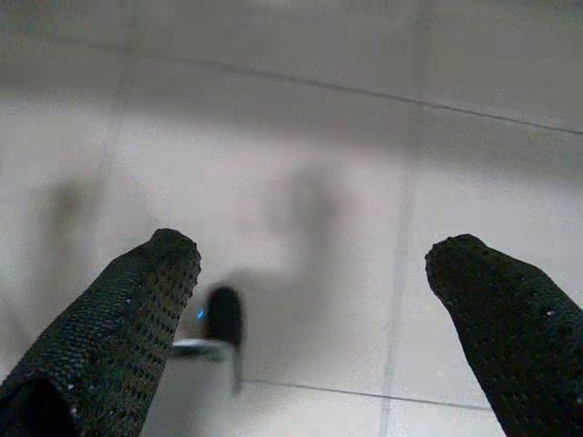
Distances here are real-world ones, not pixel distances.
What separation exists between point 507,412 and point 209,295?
576 millimetres

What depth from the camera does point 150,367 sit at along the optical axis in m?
0.07

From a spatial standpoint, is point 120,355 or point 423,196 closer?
point 120,355

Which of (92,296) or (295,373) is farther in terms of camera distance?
(295,373)

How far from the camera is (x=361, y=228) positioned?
661 millimetres

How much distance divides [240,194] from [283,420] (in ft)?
1.25

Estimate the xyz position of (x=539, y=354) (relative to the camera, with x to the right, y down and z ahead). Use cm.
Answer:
(4.3, 2.4, 6.3)

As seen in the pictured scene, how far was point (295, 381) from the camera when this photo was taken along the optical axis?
2.009 feet

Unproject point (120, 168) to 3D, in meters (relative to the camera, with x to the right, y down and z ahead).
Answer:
(-0.294, -0.080, 0.643)

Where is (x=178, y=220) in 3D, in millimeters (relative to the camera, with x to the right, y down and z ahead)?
(-193, 11, 639)

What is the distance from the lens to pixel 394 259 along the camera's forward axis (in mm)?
658

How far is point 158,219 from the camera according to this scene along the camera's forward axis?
637 millimetres

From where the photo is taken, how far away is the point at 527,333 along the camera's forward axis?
0.07 m

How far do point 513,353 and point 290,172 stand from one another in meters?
0.60

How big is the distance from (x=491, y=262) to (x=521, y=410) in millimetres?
27

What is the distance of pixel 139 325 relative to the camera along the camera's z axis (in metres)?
0.07

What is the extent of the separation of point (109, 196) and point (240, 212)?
226 millimetres

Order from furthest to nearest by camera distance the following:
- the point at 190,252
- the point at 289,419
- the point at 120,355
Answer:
1. the point at 289,419
2. the point at 190,252
3. the point at 120,355

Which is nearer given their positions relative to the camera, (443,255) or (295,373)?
(443,255)

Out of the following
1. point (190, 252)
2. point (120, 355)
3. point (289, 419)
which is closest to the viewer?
point (120, 355)

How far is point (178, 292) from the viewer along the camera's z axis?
3.65 inches

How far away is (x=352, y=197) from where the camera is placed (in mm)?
667

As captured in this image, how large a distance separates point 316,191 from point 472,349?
582 millimetres
